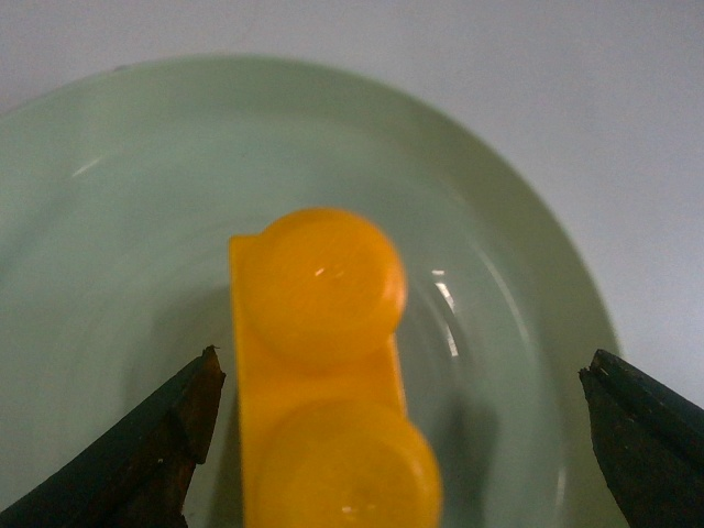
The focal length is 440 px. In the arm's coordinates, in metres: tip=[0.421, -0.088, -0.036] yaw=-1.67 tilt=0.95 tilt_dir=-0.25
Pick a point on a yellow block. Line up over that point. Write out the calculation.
Yellow block: at (336, 457)
Where the gripper would land: (375, 388)
Offset right in the image ~ -0.017 m
Offset up in the image ~ -0.018 m
Image right, in the arm's axes = (cos(yaw), sin(yaw)) = (cos(-1.67), sin(-1.67)) = (-0.099, -0.995)
Image up, in the arm's axes = (-sin(yaw), cos(yaw)) = (0.995, -0.099)
Move = offset right * image right + offset up * image up = -0.017 * (-0.099, -0.995) + (-0.018) * (0.995, -0.099) = (-0.016, 0.019) m
Goal = tip + move = (0.421, -0.088) + (-0.016, 0.019) = (0.405, -0.069) m
Distance to move = sqrt((-0.016)**2 + 0.019**2) = 0.025 m
Lined up before the move (within 0.02 m)? 0.025 >= 0.02, so no
